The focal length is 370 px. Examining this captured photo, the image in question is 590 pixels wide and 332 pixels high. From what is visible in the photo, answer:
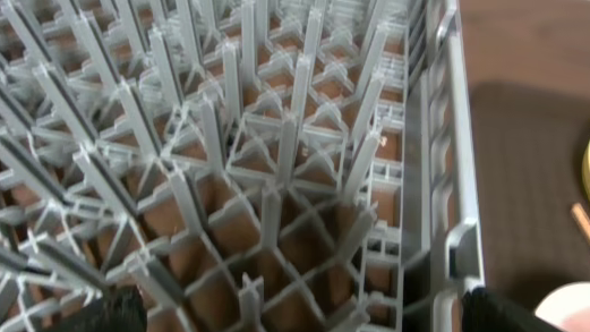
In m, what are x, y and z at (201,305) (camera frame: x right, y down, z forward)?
(-0.065, 0.096, 0.250)

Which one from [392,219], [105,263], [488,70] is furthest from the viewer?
[488,70]

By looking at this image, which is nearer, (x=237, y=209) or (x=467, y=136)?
(x=467, y=136)

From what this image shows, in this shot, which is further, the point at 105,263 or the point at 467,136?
the point at 105,263

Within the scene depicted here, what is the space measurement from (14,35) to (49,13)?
0.146 feet

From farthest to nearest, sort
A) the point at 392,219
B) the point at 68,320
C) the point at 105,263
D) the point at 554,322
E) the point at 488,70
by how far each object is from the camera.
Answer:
1. the point at 488,70
2. the point at 392,219
3. the point at 105,263
4. the point at 554,322
5. the point at 68,320

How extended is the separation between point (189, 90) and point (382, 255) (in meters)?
0.221

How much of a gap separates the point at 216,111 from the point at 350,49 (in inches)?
8.30

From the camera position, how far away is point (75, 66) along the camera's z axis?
35.5cm

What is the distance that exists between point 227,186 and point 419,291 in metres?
0.163

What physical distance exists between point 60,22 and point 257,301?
1.173 feet

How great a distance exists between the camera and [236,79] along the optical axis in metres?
0.285

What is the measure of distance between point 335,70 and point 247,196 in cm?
16.6

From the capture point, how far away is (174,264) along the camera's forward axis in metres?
0.265

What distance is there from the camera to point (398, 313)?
24.4 centimetres

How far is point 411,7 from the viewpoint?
1.359ft

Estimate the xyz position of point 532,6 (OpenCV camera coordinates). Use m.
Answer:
(0.318, -0.213, 0.489)

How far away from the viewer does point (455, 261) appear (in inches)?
7.98

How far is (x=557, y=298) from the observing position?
0.223m

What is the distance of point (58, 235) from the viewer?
263mm

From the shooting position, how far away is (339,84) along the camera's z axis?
368 millimetres

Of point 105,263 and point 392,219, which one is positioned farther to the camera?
point 392,219

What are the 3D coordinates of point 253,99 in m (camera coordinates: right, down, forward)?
(-0.039, -0.062, 0.346)
